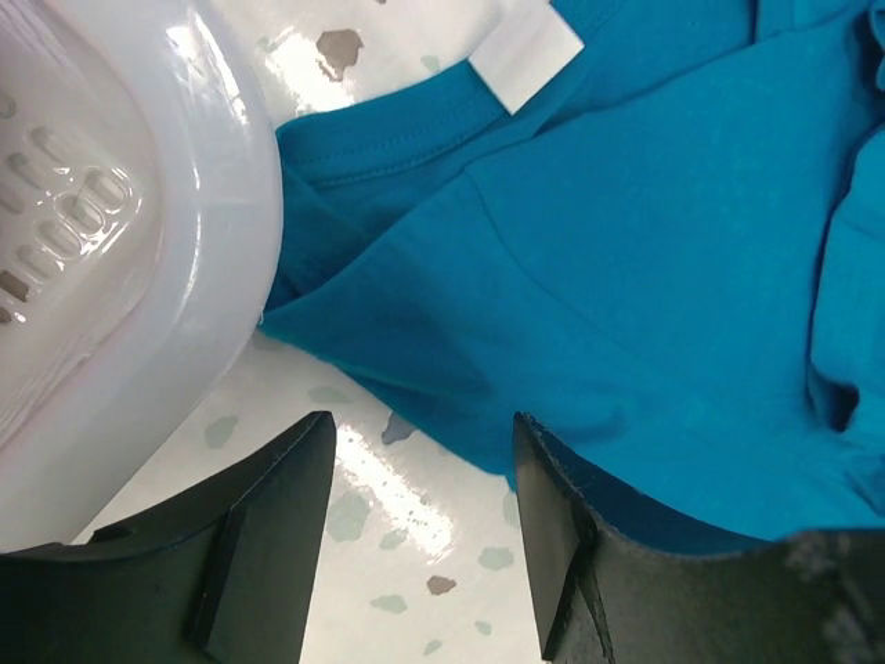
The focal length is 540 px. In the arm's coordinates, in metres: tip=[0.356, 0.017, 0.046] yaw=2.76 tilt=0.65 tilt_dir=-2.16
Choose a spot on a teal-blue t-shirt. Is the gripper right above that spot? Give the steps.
Teal-blue t-shirt: pixel (638, 262)
Where the gripper would land: (412, 397)
Offset right in the image ≈ 0.077 m
Offset up in the image ≈ 0.043 m
Image right, in the arm's axes = (cos(yaw), sin(yaw)) = (cos(2.76), sin(2.76)) = (-0.928, 0.372)
Image up, in the arm's axes = (-sin(yaw), cos(yaw)) = (-0.372, -0.928)
Move = offset right * image right + offset up * image up = 0.077 * (-0.928, 0.372) + 0.043 * (-0.372, -0.928) = (-0.087, -0.011) m
Goal = tip + move = (0.356, 0.017) + (-0.087, -0.011) = (0.269, 0.006) m
Distance to move = sqrt((-0.087)^2 + (-0.011)^2) = 0.088 m
Lined up (within 0.02 m)? 0.088 >= 0.02, so no
